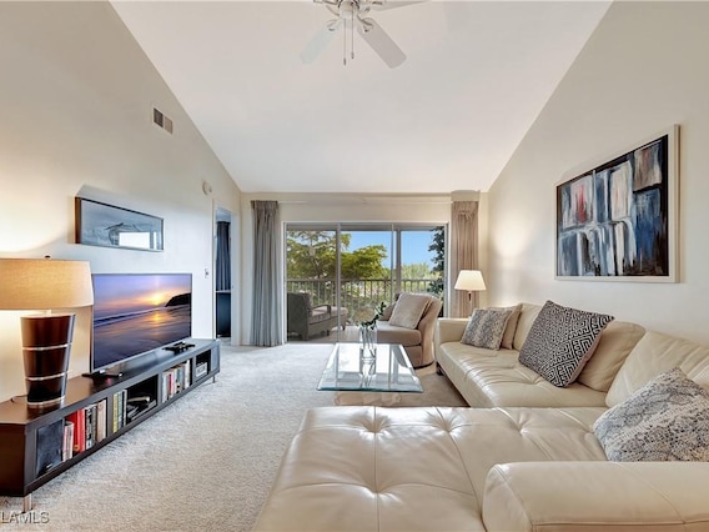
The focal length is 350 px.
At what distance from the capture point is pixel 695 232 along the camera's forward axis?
1808 millimetres

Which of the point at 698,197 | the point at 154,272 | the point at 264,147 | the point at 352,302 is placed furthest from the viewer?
the point at 352,302

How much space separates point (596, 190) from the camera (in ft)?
8.40

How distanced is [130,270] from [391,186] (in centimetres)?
331

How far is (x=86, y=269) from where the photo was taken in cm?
203

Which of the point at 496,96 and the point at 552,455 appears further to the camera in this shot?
the point at 496,96

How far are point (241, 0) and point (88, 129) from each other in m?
1.41

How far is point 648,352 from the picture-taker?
1.70 metres

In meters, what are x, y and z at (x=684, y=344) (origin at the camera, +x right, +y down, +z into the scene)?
(1.56, 0.37, 1.61)

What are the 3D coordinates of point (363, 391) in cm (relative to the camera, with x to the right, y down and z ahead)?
(6, 77, 213)

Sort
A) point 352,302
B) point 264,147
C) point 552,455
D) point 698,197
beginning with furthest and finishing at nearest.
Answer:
point 352,302
point 264,147
point 698,197
point 552,455

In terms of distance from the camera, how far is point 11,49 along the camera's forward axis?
6.37 ft

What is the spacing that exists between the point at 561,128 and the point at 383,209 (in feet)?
8.27

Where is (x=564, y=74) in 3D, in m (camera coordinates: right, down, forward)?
(1.83, -1.67, 2.99)

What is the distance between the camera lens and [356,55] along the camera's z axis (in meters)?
2.92

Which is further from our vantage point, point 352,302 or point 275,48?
point 352,302

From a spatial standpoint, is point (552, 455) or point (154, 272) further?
point (154, 272)

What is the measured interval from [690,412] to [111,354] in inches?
120

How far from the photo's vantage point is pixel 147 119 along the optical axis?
3.08 m

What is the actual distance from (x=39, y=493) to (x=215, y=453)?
0.80 meters

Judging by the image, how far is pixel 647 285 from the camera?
7.04 ft

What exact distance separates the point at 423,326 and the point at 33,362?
3349 mm

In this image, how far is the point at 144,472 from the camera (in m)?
1.93
